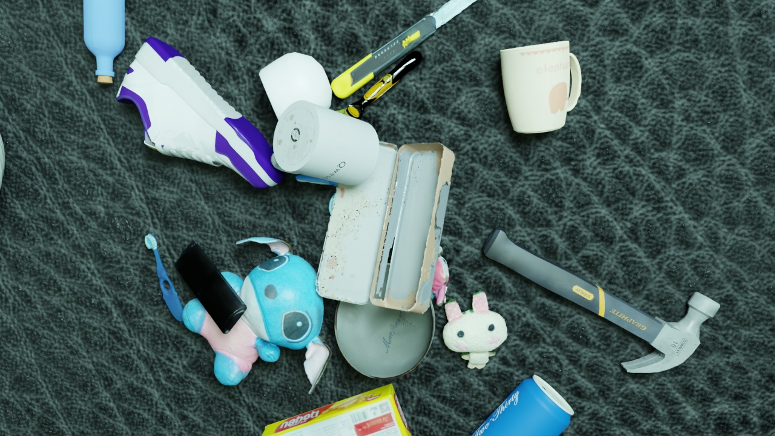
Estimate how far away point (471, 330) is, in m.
0.732
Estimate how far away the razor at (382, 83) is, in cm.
73.0
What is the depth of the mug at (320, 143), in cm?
68.0
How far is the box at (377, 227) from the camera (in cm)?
70.9
